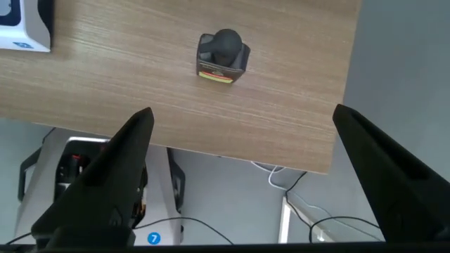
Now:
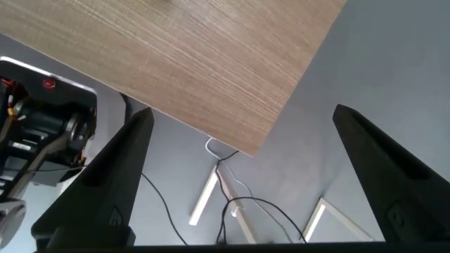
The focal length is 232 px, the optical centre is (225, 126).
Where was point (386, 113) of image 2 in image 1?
[438, 92]
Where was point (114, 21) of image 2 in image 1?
[204, 111]
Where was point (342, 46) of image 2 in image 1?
[362, 49]
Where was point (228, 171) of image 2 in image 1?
[299, 199]
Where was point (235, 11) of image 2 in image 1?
[277, 75]
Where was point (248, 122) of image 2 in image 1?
[314, 148]
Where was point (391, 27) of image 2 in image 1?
[404, 14]
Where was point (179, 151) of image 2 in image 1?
[247, 192]
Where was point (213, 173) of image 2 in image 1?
[284, 205]
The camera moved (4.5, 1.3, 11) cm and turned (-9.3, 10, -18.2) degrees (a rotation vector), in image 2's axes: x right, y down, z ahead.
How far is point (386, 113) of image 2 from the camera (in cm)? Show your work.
Match in image 1: (438, 92)
Lens distortion: small
Corrected for the turn = (438, 92) rotated by (9.3, -10, 18.2) degrees = (381, 115)
Shift in x = 381 - 386 = -5 px, too small to triangulate
Depth by eye ≈ 140.2 cm
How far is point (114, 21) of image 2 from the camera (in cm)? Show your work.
Match in image 1: (204, 111)
Lens distortion: small
Corrected for the turn = (204, 111) rotated by (9.3, -10, 18.2) degrees = (174, 59)
Shift in x = 174 - 114 = 60 px
Pixels from centre = 174 - 225 = -51 px
Depth = (focal length * move right - pixels from centre * move ahead) / shift = (232 * 4.5 - (-51) * 11) / 60 = (1044 - (-561)) / 60 = 1605 / 60 = 26.8 cm
